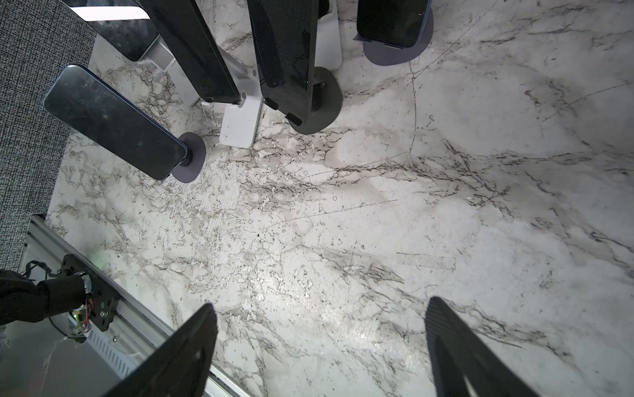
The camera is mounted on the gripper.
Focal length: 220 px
Input: Suppose a check flags an error unless the black phone seen at (130, 35) sits right of the gripper from the camera's view. Would the check pass?
A: no B: yes
Output: A
Input: If the black phone seen at (130, 35) were dragged vertically to the bottom of the photo, would the bottom-left quarter contain it?
A: yes B: no
Output: A
